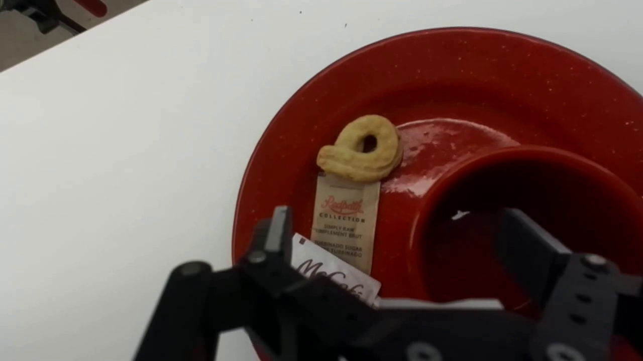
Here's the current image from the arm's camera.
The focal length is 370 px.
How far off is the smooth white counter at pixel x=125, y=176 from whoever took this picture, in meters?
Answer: 0.294 meters or so.
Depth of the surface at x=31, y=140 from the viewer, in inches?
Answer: Roughly 12.7 inches from the viewpoint.
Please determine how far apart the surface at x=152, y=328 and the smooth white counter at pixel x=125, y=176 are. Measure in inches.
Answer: Close to 9.6 inches.
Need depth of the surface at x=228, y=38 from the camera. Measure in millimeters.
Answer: 287 millimeters from the camera.
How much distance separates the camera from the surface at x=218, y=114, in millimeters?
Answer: Approximately 281 millimeters.
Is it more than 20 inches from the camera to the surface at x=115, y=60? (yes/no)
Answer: no
